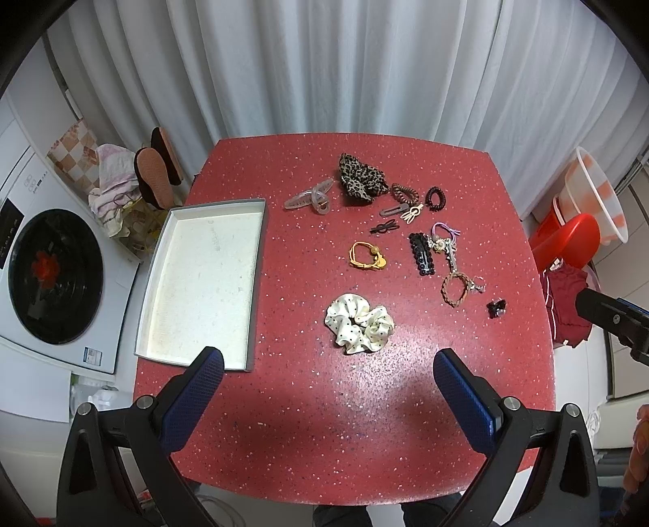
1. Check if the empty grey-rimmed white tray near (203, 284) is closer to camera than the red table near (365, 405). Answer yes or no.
No.
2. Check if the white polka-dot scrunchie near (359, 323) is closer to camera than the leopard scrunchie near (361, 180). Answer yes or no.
Yes.
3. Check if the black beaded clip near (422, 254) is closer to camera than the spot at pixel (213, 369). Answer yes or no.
No.
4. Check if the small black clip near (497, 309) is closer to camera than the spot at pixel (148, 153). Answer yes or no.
Yes.
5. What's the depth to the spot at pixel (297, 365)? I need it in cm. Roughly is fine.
33
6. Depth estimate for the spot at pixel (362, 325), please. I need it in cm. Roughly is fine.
34
